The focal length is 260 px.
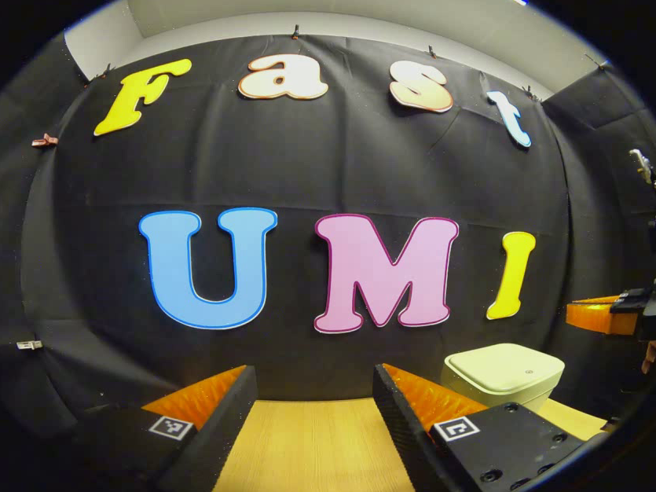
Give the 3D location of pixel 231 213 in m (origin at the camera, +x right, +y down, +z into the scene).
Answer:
(-0.203, -0.080, 0.500)

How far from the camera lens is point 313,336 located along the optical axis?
54.8cm

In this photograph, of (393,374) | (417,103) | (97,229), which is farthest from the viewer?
(417,103)

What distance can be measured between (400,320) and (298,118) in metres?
0.600

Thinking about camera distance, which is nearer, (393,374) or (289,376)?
(393,374)

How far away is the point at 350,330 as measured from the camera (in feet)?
1.819

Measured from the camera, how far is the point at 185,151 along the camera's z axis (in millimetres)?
483

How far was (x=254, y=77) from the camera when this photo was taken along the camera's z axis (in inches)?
19.96

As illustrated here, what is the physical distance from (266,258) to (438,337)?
1.598ft

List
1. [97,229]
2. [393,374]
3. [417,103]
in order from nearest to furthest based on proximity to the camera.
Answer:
[393,374] → [97,229] → [417,103]

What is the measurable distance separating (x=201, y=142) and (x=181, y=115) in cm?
13.2

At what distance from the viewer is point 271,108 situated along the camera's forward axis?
0.518 m

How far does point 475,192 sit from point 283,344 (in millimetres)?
660

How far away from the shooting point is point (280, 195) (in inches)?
20.47

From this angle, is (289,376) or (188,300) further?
(289,376)

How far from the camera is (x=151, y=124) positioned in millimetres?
469

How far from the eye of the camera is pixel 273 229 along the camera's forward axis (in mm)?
519

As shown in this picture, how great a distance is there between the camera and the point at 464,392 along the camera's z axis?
307 millimetres

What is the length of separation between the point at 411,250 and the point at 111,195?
0.771m

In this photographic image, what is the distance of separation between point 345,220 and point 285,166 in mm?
189

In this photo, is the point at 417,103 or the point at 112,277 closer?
the point at 112,277

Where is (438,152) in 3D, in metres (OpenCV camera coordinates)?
(0.291, -0.277, 0.570)

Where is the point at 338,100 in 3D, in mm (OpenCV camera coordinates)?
(32, -416, 537)
